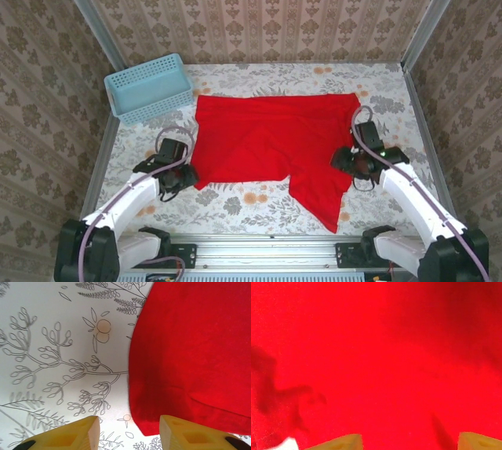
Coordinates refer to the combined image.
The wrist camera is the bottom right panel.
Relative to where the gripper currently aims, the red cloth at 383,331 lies 2.1 cm left and 0.7 cm up.
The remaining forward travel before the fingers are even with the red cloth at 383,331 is 11.6 cm.
